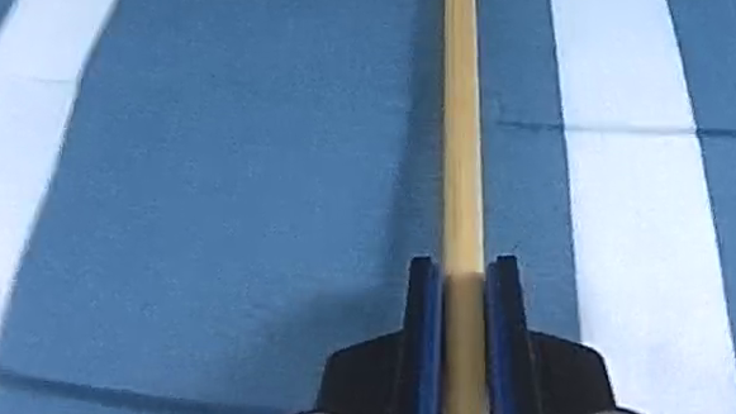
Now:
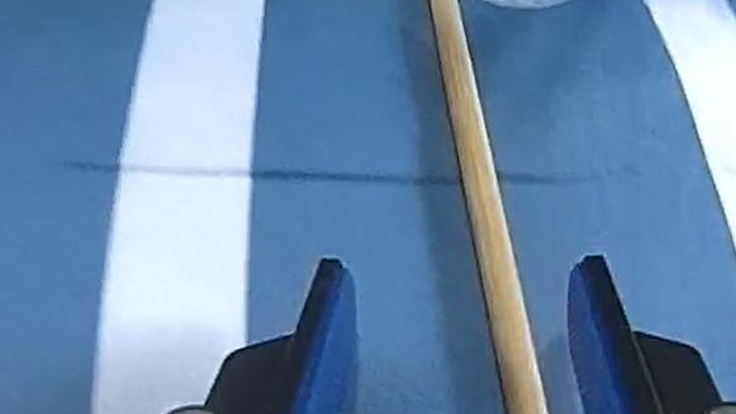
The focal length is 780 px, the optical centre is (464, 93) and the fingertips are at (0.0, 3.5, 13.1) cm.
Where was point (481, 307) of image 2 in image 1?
out of view
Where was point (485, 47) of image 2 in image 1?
out of view
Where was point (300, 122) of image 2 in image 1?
[726, 82]
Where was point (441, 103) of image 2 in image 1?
out of view
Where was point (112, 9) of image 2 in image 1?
out of view
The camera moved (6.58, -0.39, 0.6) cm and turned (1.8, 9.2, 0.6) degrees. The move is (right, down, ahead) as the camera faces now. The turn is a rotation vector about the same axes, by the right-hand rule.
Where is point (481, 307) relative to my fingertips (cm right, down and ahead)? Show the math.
In image 1: out of view, so can't triangulate
Estimated depth: about 14.4 cm
Right of the camera = (x - centre x) * depth / focal length = (481 - 464) * 14.4 / 780 = 0.3 cm
Down from the camera = (y - centre y) * depth / focal length = (307 - 93) * 14.4 / 780 = 4.0 cm
Offset = (right, down, depth) - fingertips = (0.3, 4.0, 14.4) - (0.0, 3.5, 13.1) = (0.3, 0.5, 1.3) cm
Between the fingers? maybe
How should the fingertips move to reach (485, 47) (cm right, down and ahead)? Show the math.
In image 1: out of view, so can't triangulate
Estimated depth: about 19.0 cm
Right of the camera = (x - centre x) * depth / focal length = (485 - 464) * 19.0 / 780 = 0.5 cm
Down from the camera = (y - centre y) * depth / focal length = (47 - 93) * 19.0 / 780 = -1.1 cm
Offset = (right, down, depth) - fingertips = (0.5, -1.1, 19.0) - (0.0, 3.5, 13.1) = (0.5, -4.6, 5.9) cm
Between the fingers? no
